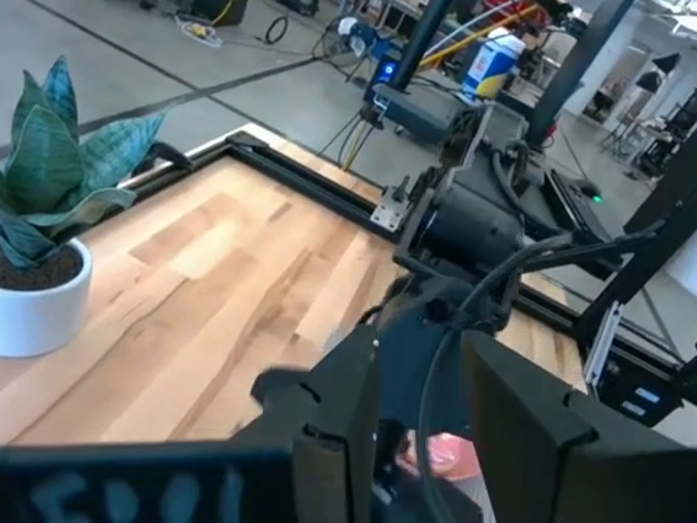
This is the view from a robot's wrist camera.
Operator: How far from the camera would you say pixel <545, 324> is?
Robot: I'd say 831mm.
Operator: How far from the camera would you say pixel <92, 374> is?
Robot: I'd say 440mm.
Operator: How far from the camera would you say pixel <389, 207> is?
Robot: I'd say 886mm.
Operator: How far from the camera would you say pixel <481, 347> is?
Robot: I'd say 94mm.
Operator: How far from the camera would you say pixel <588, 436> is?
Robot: I'd say 58mm.
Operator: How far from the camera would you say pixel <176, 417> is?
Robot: I'd say 436mm.
